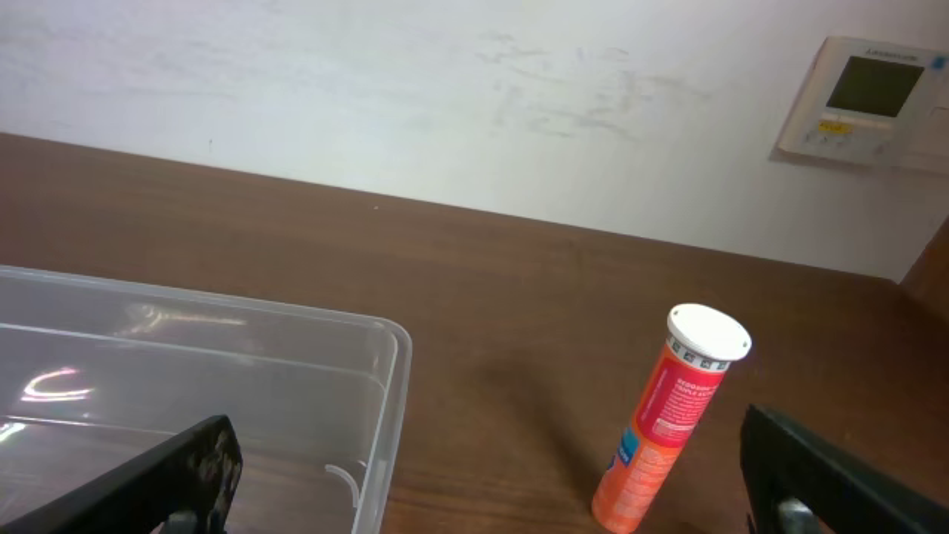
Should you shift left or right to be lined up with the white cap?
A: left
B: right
B
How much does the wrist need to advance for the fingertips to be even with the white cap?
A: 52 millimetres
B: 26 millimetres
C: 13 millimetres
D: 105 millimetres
D
